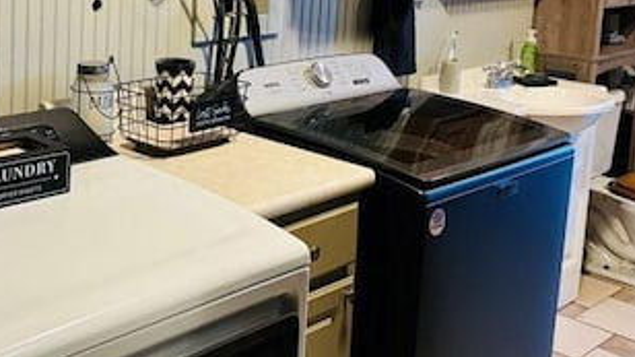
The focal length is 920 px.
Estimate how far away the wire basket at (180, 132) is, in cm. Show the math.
Endpoints: (121, 83), (219, 145)
Physical span ≈ 28.2 cm
Span in pixels = √((219 − 121)² + (145 − 83)²) = 116 px
Depth = focal length × physical span / span in pixels = 920 × 28.2 / 116 = 223.7 cm
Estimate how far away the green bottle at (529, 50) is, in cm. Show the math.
Endpoints: (532, 27), (526, 73)
Physical span ≈ 19.4 cm
Span in pixels = √((532 − 526)² + (73 − 27)²) = 46 px
Depth = focal length × physical span / span in pixels = 920 × 19.4 / 46 = 388.0 cm
